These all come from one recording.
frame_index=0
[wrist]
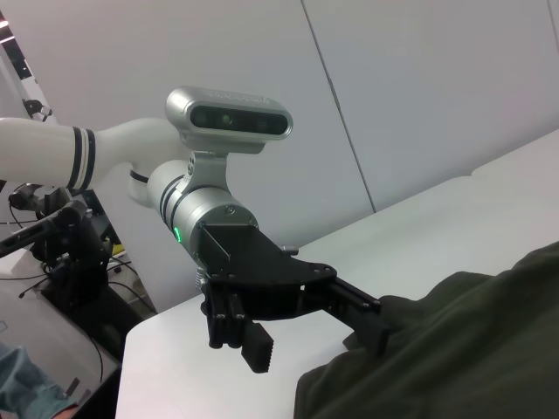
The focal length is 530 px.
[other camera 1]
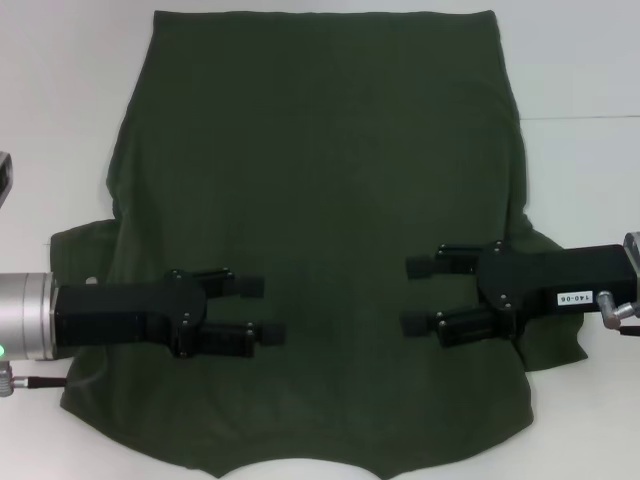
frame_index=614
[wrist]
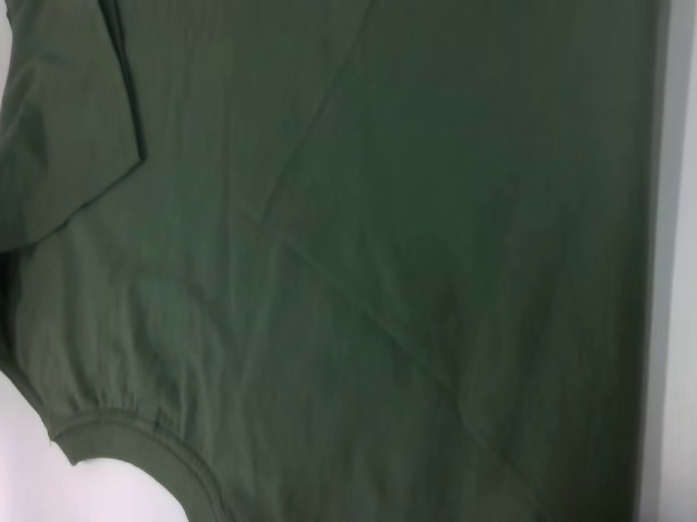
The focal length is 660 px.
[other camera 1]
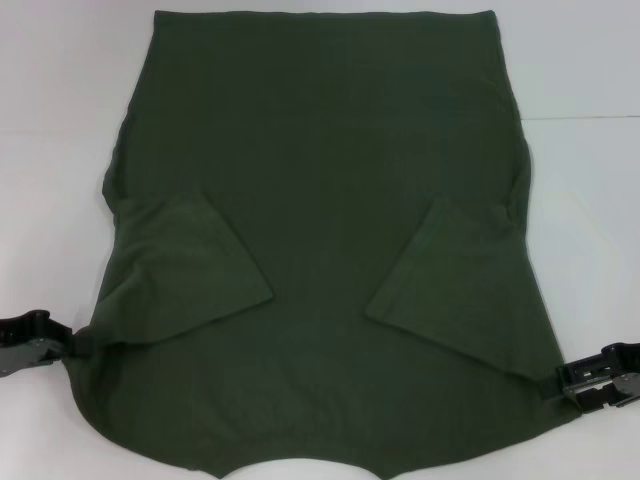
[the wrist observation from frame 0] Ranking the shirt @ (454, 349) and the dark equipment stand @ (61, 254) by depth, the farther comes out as the dark equipment stand.
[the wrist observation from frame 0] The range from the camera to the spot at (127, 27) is 0.752m.
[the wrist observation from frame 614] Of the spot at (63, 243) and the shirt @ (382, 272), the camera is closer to the shirt @ (382, 272).
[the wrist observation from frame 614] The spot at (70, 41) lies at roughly 0.431m from the camera.
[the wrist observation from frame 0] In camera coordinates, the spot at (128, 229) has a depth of 0.842m.
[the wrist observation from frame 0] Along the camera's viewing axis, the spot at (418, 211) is 0.823m out.
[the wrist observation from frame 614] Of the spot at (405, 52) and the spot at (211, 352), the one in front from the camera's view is the spot at (405, 52).
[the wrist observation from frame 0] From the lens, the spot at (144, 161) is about 0.539m away.
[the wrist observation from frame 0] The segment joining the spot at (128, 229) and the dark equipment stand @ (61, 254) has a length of 0.986m.
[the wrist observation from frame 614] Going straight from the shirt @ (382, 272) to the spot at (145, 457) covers 0.186m.
